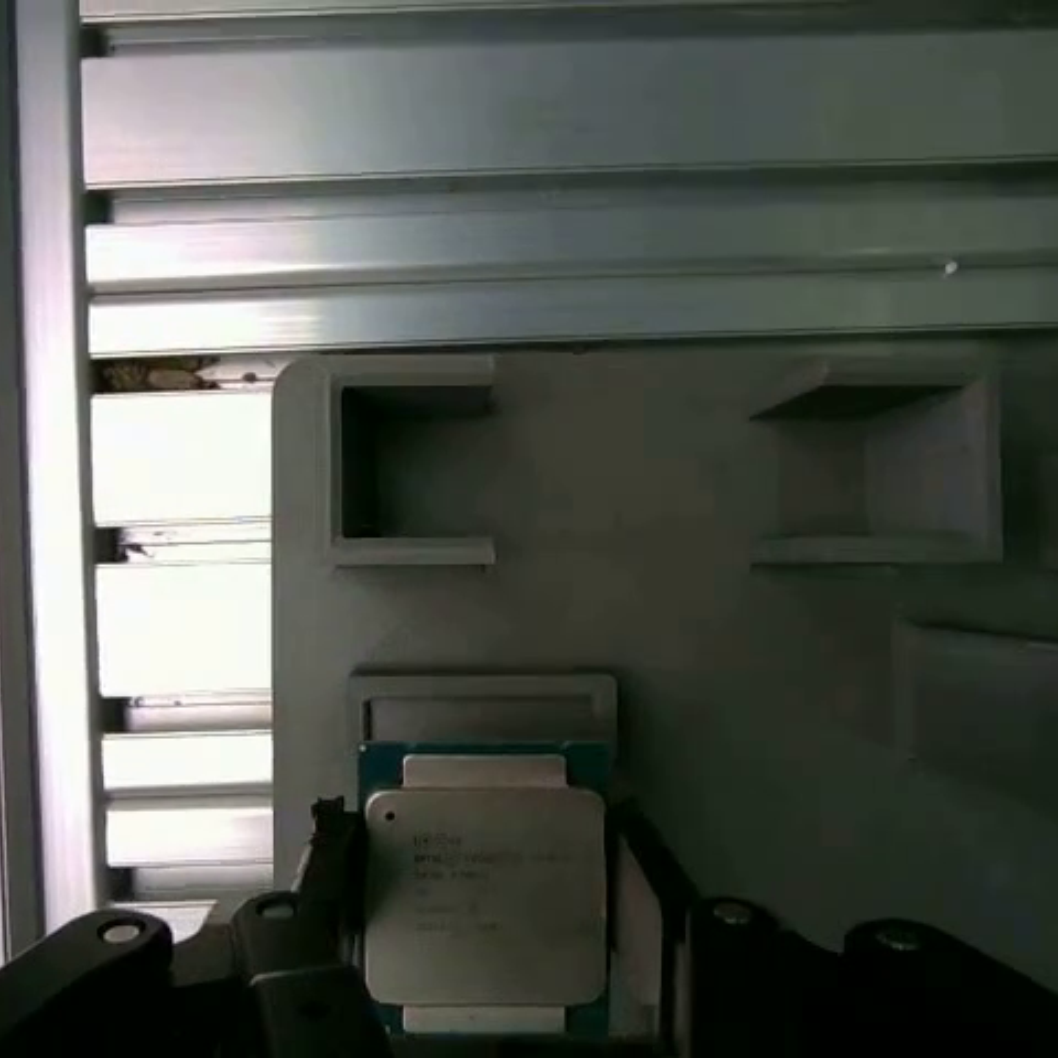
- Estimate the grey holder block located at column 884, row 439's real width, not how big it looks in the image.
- 4.7 centimeters
